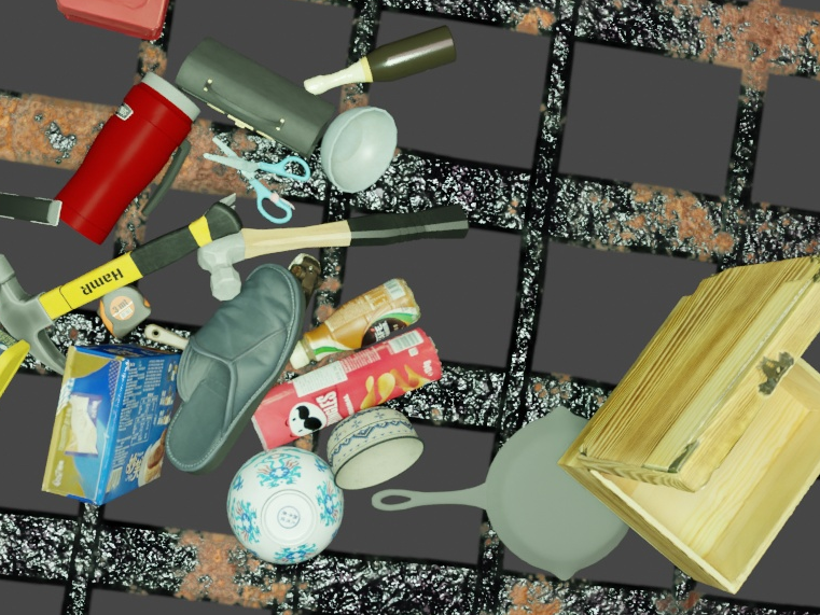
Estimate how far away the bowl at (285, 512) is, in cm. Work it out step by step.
Edges: (284, 446), (284, 565)
True span across the view: about 14.2 cm
Span in the image = 565 - 446 = 119 px
Focal length: about 990 px
Depth = focal length * true span / span in the image = 990 * 14.2 / 119 = 118.1 cm
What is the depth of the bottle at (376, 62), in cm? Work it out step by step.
Edges: (305, 90), (453, 42)
True span across the view: about 18.9 cm
Span in the image = sqrt((453 - 305)^2 + (90 - 42)^2) = 156 px
Depth = focal length * true span / span in the image = 990 * 18.9 / 156 = 119.9 cm
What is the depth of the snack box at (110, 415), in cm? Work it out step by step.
Edges: (127, 345), (97, 505)
True span across the view: about 18.2 cm
Span in the image = sqrt((127 - 97)^2 + (505 - 345)^2) = 163 px
Depth = focal length * true span / span in the image = 990 * 18.2 / 163 = 110.5 cm
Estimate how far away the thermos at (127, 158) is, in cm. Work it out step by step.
Edges: (177, 88), (73, 230)
True span across the view: about 20.7 cm
Span in the image = sqrt((177 - 73)^2 + (230 - 88)^2) = 176 px
Depth = focal length * true span / span in the image = 990 * 20.7 / 176 = 116.4 cm
